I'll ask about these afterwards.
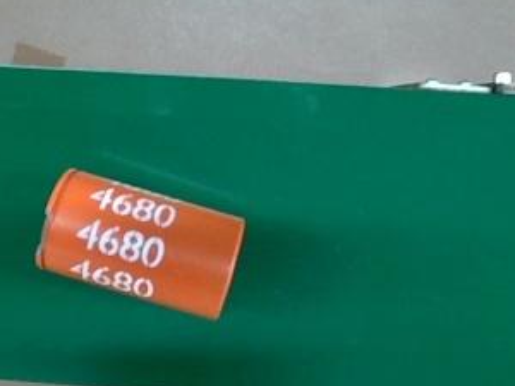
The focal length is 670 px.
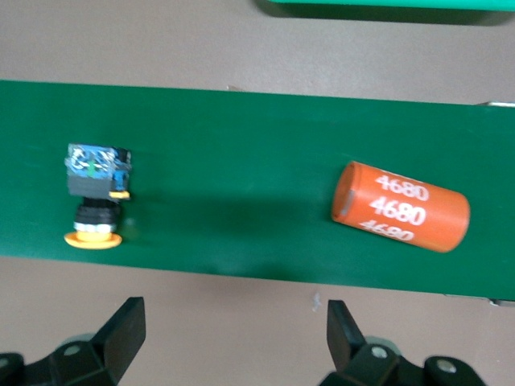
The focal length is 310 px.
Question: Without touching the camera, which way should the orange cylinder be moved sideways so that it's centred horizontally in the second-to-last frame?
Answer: right

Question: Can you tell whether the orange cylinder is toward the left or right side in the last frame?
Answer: right

